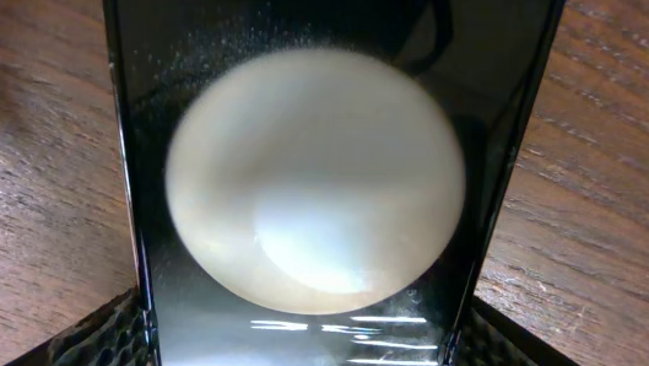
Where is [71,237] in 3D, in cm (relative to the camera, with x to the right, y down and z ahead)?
(-5.8, 1.3, 8.9)

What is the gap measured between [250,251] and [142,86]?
3.4 cm

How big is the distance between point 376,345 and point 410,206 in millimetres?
37

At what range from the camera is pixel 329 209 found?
2.78 inches

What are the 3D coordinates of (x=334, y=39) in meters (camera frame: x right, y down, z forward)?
(0.001, -0.022, 0.061)

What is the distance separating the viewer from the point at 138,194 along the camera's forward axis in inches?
2.81

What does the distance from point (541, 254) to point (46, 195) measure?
11.2cm

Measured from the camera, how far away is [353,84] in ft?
0.207

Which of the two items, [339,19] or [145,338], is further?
[145,338]

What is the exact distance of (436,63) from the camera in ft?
0.209

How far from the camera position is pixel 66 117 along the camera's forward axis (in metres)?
0.077

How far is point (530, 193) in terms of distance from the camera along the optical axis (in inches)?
3.39

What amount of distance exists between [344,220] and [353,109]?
0.066ft

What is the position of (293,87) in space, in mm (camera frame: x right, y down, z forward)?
(-5, -15, 62)

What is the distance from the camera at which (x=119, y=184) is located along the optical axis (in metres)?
0.082

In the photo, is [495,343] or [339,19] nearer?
[339,19]

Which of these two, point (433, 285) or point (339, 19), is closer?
point (339, 19)

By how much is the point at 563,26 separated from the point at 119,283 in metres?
0.108

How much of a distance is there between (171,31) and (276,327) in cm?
6.1

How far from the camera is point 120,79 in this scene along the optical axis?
0.063 m

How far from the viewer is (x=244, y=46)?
0.199 feet
